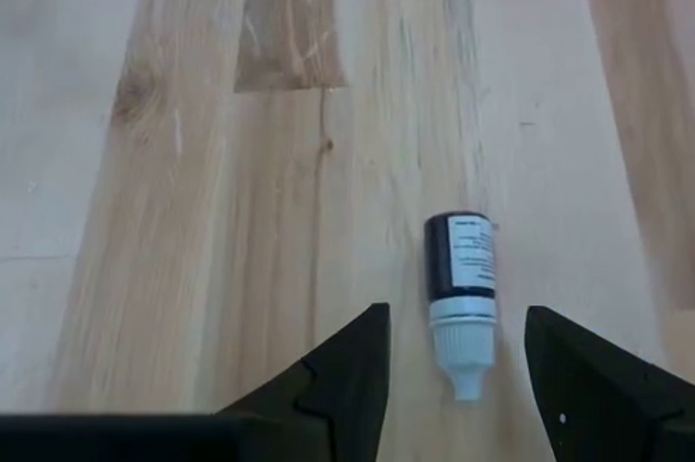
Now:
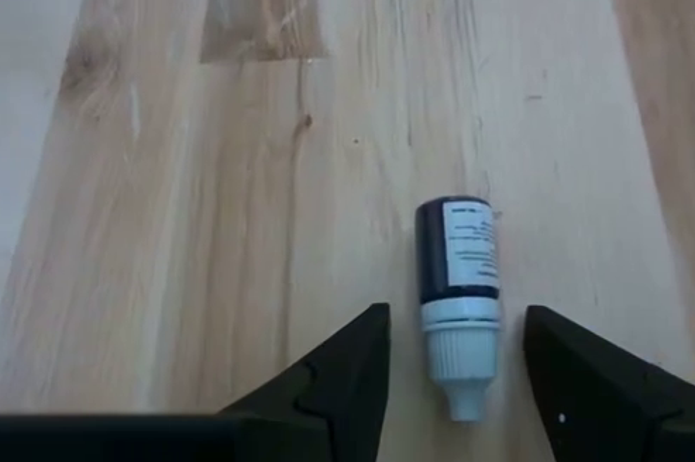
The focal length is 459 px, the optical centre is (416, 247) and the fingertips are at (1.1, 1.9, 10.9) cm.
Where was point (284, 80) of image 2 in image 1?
[308, 108]
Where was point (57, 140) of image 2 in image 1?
[111, 160]
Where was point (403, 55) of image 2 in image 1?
[413, 86]
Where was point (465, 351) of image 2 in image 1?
[467, 341]
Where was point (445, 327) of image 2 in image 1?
[450, 321]
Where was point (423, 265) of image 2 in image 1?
[431, 269]
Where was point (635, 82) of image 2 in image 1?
[615, 110]
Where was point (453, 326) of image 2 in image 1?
[456, 320]
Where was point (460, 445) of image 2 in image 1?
[463, 421]
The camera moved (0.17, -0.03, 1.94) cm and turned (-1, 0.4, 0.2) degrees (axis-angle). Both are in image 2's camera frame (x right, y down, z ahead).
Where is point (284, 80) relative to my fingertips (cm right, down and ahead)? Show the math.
In image 1: (308, 108)
Lens distortion: small
Without the rotation = (308, 108) rotated by (1, -0.4, -0.2) degrees = (304, 99)
Disparity in x = 304 - 284 = 20 px
Pixels from centre = 304 - 416 = -112 px
Depth = (focal length · move right - pixels from centre · move ahead) / disparity = (459 · 0.17 - (-112) · 1.94) / 20 = (78.03 - (-217.28)) / 20 = 295.31 / 20 = 14.8 cm
Right of the camera = (x - centre x) · depth / focal length = (284 - 416) · 14.8 / 459 = -4.3 cm
Down from the camera = (y - centre y) · depth / focal length = (80 - 247) · 14.8 / 459 = -5.4 cm
Offset = (right, down, depth) - fingertips = (-4.3, -5.4, 14.8) - (1.1, 1.9, 10.9) = (-5.4, -7.3, 3.9) cm
Would the fingertips close on that exact spot? no
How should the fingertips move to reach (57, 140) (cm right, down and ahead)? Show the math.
In image 1: (111, 160)
Lens distortion: small
Without the rotation = (111, 160) rotated by (1, -0.4, -0.2) degrees = (105, 152)
Disparity in x = 105 - 57 = 48 px
Pixels from centre = 105 - 416 = -311 px
Depth = (focal length · move right - pixels from centre · move ahead) / disparity = (459 · 0.17 - (-311) · 1.94) / 48 = (78.03 - (-603.34)) / 48 = 681.37 / 48 = 14.2 cm
Right of the camera ≈ -11.3 cm
Down from the camera ≈ -3.4 cm
Offset = (right, down, depth) - fingertips = (-11.3, -3.4, 14.2) - (1.1, 1.9, 10.9) = (-12.4, -5.3, 3.3) cm
Would the fingertips close on that exact spot? no
